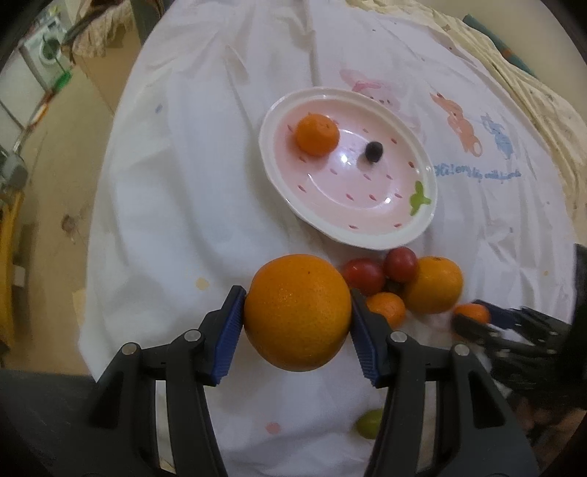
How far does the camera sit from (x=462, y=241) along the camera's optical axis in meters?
0.22

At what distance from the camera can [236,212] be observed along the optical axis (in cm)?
17.9

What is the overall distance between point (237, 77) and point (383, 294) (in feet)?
0.95

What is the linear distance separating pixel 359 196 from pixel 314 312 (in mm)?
161

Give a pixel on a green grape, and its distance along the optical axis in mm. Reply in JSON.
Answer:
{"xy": [368, 422], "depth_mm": 132}

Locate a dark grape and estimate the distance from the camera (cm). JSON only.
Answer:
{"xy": [374, 151], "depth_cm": 22.4}

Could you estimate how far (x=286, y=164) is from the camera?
0.20 meters

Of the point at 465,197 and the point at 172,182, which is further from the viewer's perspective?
the point at 465,197

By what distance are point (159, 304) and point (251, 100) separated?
0.22m

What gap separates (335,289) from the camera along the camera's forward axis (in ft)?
0.32

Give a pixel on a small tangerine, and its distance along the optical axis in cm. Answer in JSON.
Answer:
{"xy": [317, 134], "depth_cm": 19.8}

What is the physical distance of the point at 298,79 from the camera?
24.6cm

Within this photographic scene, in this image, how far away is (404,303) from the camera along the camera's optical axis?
0.588ft

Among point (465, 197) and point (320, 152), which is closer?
point (320, 152)

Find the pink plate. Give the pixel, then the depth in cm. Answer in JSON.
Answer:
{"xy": [421, 228], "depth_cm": 19.5}

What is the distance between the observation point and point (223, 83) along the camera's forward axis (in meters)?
0.22

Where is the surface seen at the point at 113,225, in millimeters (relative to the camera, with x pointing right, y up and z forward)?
(-158, 9, 151)

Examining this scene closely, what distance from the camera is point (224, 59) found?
0.23m

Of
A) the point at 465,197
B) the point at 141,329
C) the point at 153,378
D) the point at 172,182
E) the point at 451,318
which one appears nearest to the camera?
the point at 153,378

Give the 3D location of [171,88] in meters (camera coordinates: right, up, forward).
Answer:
(-0.134, 0.159, 0.179)

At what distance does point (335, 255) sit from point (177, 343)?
5.84 inches
